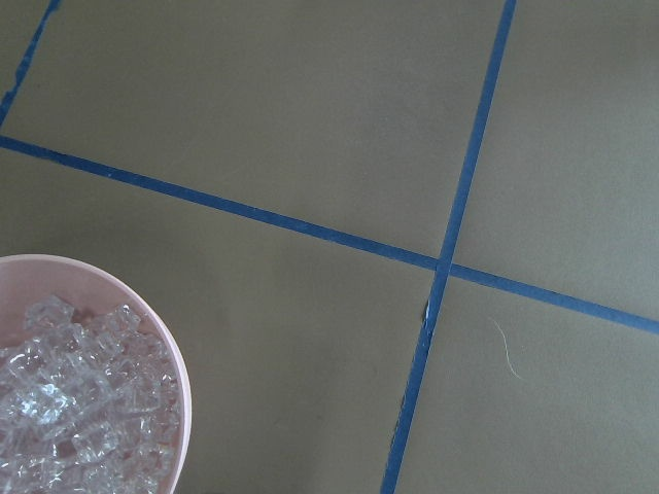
- d_depth(the surface at (471, 141), the surface at (148, 371)) (cm): 7.7
- Distance (the surface at (610, 328), the surface at (148, 371)) (cm): 34.9
- the surface at (610, 328) distance from viewpoint (cm): 37.4
- farther of the surface at (404, 273) and the surface at (12, 262): surface at (404, 273)
